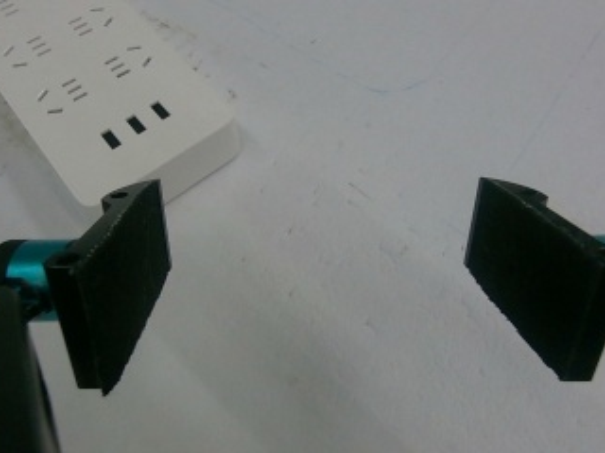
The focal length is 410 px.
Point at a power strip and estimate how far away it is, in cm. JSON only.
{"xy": [127, 121], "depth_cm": 20.2}
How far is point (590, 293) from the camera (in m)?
0.072
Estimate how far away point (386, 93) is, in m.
0.252
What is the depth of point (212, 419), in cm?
16.9
